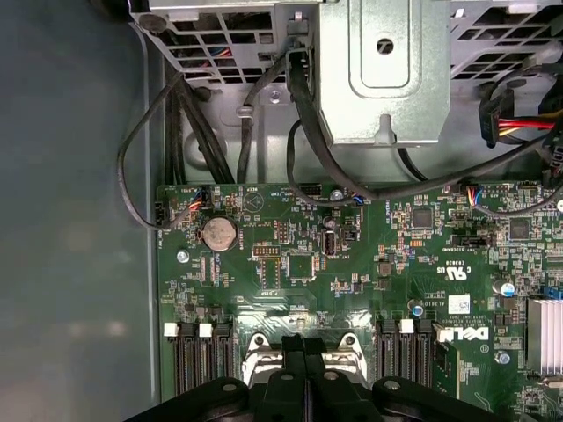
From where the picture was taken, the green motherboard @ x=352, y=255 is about 8.3 inches away.
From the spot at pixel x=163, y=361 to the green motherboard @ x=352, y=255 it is 5.3 inches.
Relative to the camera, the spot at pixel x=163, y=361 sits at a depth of 8.5 inches.
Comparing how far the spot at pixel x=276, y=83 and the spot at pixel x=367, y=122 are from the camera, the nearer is the spot at pixel x=367, y=122.
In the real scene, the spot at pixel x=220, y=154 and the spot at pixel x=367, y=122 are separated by 4.6 inches, point to point.
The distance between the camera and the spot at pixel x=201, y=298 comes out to 8.5 inches.
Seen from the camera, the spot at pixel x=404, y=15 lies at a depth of 4.9 inches.
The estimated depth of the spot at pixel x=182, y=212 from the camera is 7.8 inches.
